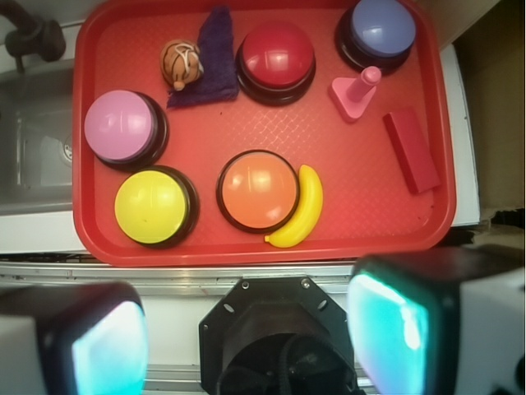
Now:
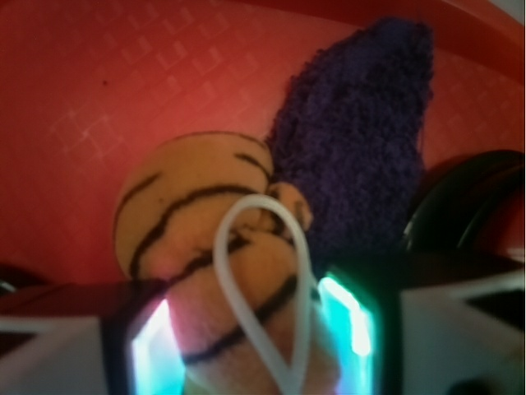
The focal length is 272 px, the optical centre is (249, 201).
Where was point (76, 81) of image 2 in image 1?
[144, 42]
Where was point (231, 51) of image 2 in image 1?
[184, 26]
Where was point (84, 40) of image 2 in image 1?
[144, 31]
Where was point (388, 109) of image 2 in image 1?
[221, 26]
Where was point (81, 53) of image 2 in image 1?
[144, 35]
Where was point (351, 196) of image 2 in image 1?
[216, 47]
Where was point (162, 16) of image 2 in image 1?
[164, 21]
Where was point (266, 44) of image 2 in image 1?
[194, 22]
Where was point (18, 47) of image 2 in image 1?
[124, 36]
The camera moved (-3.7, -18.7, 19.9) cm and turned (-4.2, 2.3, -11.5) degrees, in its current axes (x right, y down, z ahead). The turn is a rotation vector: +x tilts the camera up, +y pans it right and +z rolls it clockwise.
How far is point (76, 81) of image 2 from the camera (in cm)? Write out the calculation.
Match in image 1: (144, 42)
Lens distortion: too large to triangulate
Estimated depth ~ 8.2 cm
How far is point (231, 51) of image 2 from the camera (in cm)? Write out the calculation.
Match in image 1: (184, 26)
Lens distortion: too large to triangulate
Estimated depth ~ 8.4 cm
